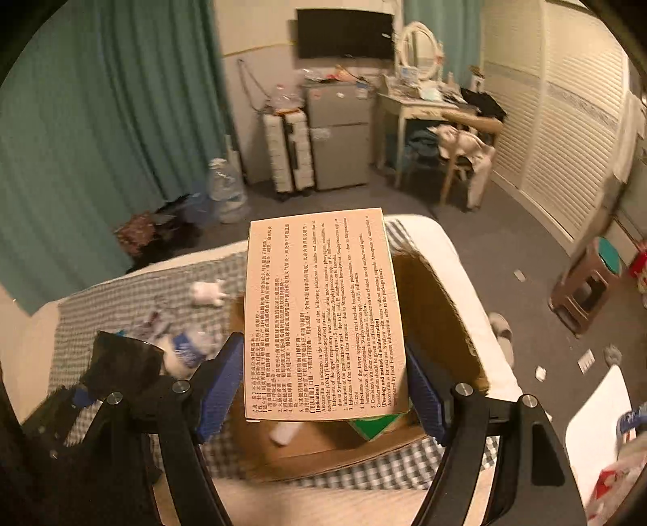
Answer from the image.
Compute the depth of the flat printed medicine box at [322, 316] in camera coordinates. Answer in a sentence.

By my estimate, the flat printed medicine box at [322, 316] is 10.6 cm from the camera.

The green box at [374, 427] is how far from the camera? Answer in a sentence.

The z-distance from the camera to the green box at [374, 427] is 26.8 cm.

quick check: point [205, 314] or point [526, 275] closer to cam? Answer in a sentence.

Between point [205, 314] and point [526, 275], the lens is nearest to point [205, 314].

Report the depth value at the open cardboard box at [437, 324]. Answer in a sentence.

The open cardboard box at [437, 324] sits 32.8 cm from the camera.

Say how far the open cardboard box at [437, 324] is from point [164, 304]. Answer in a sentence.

The estimated distance from point [164, 304] to the open cardboard box at [437, 324] is 54.7 cm.

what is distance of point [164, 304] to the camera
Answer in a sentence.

Measured from the camera, point [164, 304] is 48.0 cm away.

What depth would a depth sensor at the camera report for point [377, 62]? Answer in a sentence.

The camera sees point [377, 62] at a depth of 134.7 cm.

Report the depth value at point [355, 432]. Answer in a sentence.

The distance between the lens and point [355, 432] is 30.7 cm.

